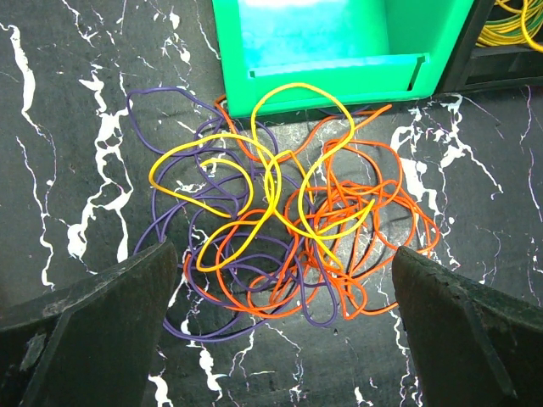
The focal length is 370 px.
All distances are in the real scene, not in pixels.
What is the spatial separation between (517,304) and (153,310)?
4.34 inches

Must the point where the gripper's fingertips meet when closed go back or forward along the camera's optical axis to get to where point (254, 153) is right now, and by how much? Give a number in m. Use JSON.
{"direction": "forward", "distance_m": 0.084}

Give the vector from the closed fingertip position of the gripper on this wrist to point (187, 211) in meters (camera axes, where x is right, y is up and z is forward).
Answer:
(-0.057, 0.014, 0.083)

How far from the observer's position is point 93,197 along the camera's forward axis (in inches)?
8.94

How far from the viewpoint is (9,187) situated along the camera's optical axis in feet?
0.730

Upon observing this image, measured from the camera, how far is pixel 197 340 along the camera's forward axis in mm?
235

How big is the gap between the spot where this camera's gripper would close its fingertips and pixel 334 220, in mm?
97

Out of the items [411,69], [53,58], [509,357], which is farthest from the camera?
[53,58]

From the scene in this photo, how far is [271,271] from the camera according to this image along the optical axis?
0.238 m

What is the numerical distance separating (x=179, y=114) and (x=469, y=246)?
0.215 m

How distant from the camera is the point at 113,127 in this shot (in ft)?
0.741

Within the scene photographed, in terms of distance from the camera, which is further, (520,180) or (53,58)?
(520,180)

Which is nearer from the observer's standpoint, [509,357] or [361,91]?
[509,357]

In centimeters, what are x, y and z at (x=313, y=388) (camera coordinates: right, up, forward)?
(2.9, -12.6, 24.7)

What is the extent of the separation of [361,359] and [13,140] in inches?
10.25

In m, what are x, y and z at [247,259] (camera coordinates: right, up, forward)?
(-0.015, -0.036, 0.237)

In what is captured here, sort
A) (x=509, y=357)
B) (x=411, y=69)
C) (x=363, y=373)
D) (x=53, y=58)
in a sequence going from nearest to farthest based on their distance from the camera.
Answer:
(x=509, y=357) < (x=411, y=69) < (x=53, y=58) < (x=363, y=373)

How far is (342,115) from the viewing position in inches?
9.26

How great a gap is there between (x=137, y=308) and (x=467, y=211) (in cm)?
22.6

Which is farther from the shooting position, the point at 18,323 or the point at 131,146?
the point at 131,146

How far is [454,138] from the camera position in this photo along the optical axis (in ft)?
0.808

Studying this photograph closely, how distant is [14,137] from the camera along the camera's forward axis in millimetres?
221

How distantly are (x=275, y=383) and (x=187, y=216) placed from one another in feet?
0.414

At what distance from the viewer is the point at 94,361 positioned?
3.56 inches

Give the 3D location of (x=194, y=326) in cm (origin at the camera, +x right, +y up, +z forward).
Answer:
(-4.9, -8.0, 23.7)

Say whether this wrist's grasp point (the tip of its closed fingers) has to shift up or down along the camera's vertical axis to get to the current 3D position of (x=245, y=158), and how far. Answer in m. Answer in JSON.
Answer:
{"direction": "up", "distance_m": 0.048}

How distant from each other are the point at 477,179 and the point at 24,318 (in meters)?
0.264
